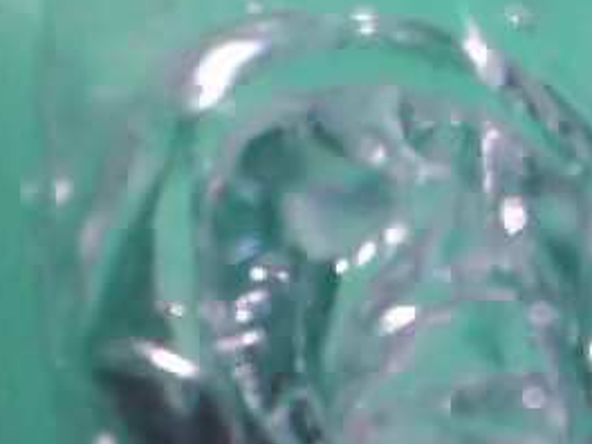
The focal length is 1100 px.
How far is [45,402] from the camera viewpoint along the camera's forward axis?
0.285 meters

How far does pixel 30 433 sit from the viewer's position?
0.280m

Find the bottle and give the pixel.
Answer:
(415, 259)

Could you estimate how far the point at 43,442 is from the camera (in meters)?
0.280

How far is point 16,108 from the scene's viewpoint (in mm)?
319

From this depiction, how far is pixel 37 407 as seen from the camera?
28.4 centimetres
